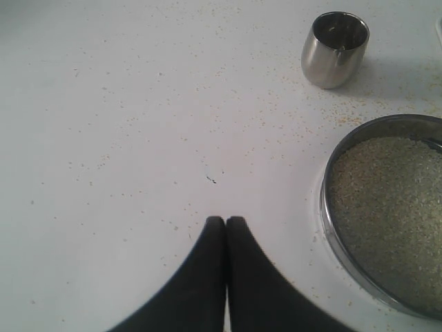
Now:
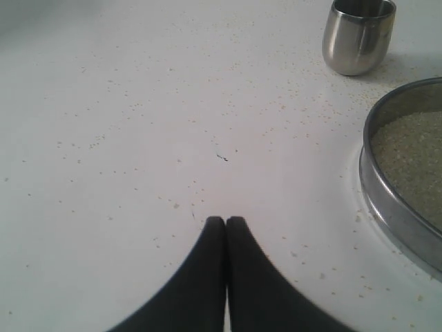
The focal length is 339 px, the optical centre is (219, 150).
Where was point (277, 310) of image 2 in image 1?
on the gripper
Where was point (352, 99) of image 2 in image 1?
[323, 115]
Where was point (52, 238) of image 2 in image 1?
[81, 259]
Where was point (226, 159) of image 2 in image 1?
[214, 181]
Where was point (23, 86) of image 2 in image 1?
[22, 92]
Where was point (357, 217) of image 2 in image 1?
[314, 237]
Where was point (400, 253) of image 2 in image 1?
[342, 269]
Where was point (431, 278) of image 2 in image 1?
[360, 288]
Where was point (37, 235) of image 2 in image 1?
[69, 256]
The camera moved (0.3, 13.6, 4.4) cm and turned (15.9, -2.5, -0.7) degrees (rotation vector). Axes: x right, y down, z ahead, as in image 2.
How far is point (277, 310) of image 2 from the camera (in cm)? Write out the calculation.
Same point in image 1: it moves with the camera, so can't triangulate
Depth ≈ 6.5 cm
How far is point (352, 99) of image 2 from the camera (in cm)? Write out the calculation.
Same point in image 1: (323, 115)
Lens distortion: small
With the camera's turn undone = (323, 115) rotated by (-15.9, 2.5, 0.7) degrees = (341, 211)
Parallax in y = 211 − 99 = 112 px
Pixels from centre = 211 − 150 = 61 px
Depth = (focal length × move down − pixels from centre × move ahead) / parallax = (339 × 13.6 − 61 × 4.4) / 112 = (4610.4 − 268.4) / 112 = 4342 / 112 = 38.8 cm
